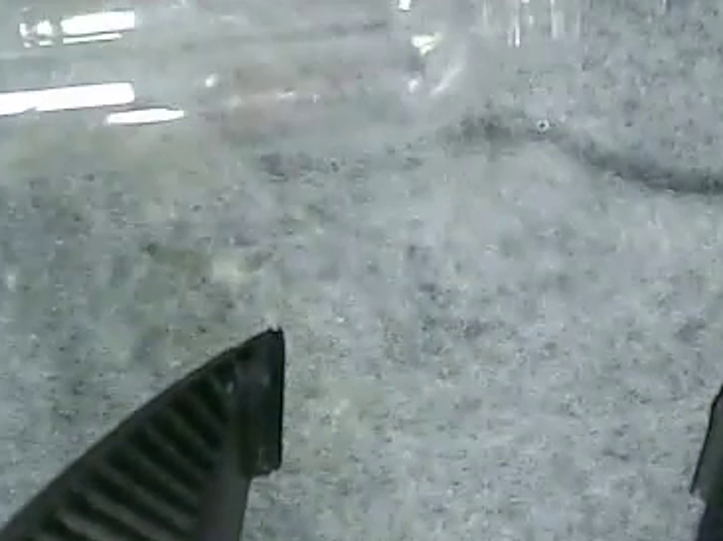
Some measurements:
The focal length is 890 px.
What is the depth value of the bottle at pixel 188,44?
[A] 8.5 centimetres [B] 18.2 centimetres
B

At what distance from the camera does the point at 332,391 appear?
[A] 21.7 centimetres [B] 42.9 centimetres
A

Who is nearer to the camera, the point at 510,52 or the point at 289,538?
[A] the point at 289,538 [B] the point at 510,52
B

